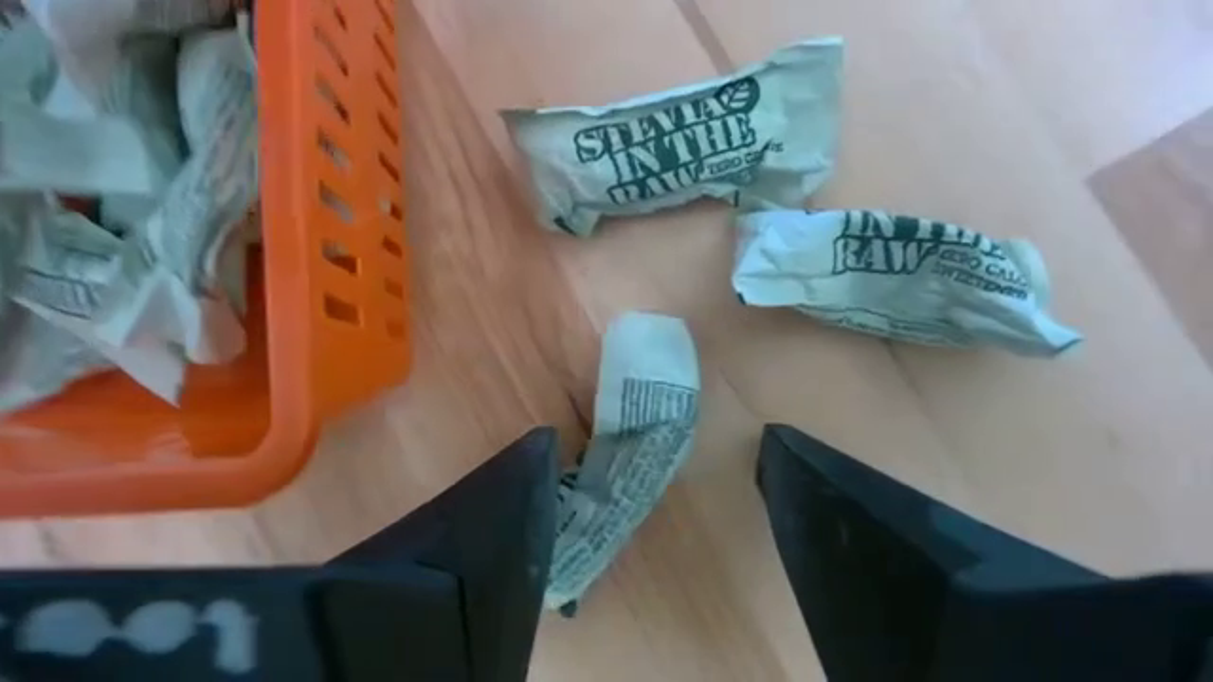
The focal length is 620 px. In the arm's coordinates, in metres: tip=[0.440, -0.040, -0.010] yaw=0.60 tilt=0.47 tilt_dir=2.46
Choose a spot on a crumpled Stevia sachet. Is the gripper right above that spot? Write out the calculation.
Crumpled Stevia sachet: pixel (630, 440)
Spot straight below the gripper: (667, 453)
Gap right in the picture ≈ -0.006 m
Gap up in the picture ≈ 0.003 m
Picture right, in the arm's axes = (cos(yaw), sin(yaw)) = (cos(0.60), sin(0.60)) = (0.825, 0.565)
Picture up, in the arm's axes = (-sin(yaw), cos(yaw)) = (-0.565, 0.825)
Move = gap right × picture right + gap up × picture up = -0.006 × (0.825, 0.565) + 0.003 × (-0.565, 0.825) = (-0.007, -0.001) m
Goal = tip + move = (0.440, -0.040) + (-0.007, -0.001) = (0.433, -0.041) m
Length of the move = √((-0.007)² + (-0.001)²) = 0.007 m
Lined up (within 0.02 m)? 0.007 < 0.02, so yes
